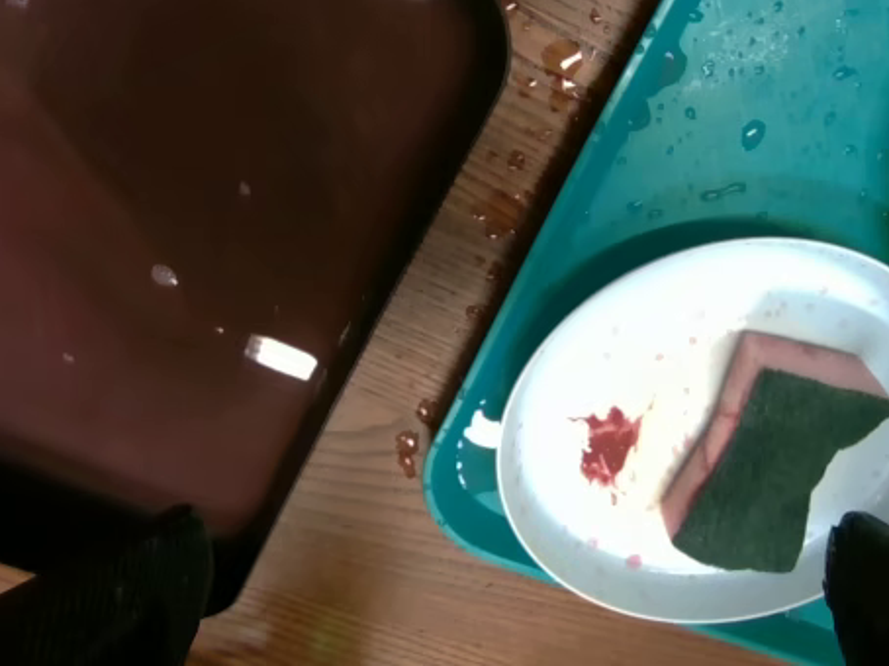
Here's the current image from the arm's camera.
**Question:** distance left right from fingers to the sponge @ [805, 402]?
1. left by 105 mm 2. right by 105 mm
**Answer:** 2. right by 105 mm

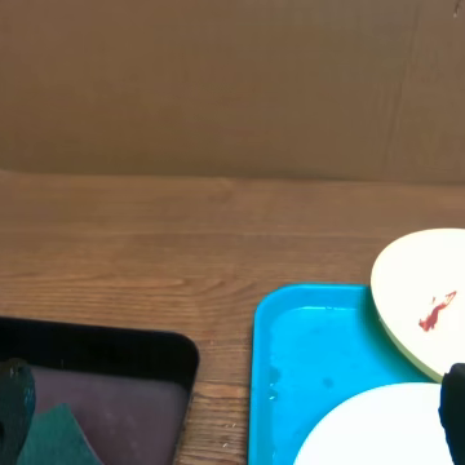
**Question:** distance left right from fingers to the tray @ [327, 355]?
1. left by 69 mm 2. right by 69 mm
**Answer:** 2. right by 69 mm

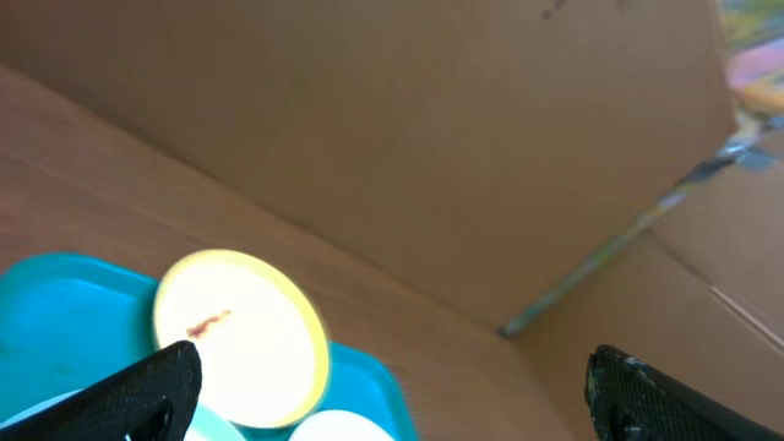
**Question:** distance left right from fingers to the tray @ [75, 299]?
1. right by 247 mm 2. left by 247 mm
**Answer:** 2. left by 247 mm

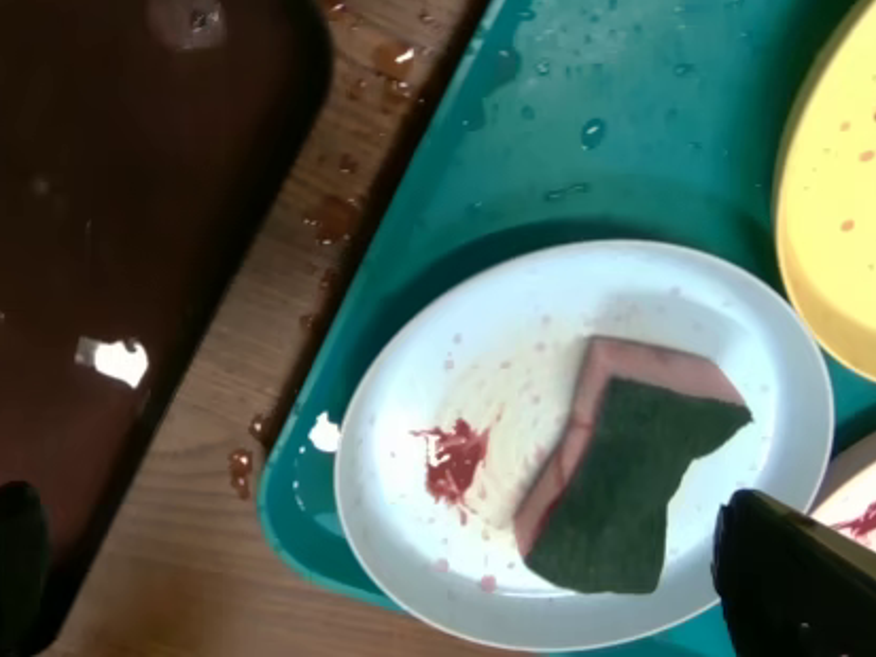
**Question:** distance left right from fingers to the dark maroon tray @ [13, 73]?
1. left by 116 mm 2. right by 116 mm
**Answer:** 1. left by 116 mm

